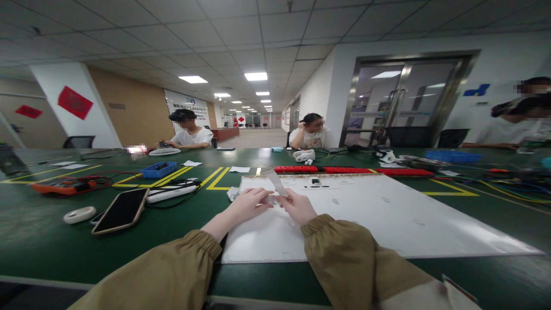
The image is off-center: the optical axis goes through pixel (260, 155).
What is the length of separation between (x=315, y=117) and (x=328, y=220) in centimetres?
125.8

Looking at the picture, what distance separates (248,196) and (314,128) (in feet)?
3.91

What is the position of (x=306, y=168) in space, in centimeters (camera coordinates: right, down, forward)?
(21.4, 8.0, 65.0)

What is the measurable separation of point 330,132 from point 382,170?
894mm

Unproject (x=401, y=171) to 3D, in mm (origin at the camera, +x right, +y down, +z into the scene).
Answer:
(628, 93, 614)

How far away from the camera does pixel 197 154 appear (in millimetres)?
1538

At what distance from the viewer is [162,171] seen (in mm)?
670

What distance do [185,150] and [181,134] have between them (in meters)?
0.56

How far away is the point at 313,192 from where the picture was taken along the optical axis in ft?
1.62

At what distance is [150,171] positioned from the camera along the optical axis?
651 millimetres

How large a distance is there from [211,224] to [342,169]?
60.0 centimetres

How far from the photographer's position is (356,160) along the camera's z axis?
3.282ft

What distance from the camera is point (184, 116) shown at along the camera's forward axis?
1471mm

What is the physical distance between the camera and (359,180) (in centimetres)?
56.4

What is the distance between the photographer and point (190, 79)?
164.82 inches

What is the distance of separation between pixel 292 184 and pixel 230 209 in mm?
310

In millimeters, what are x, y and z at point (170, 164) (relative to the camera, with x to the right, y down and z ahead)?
(-489, 65, 753)

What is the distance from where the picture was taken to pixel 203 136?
1.62 meters
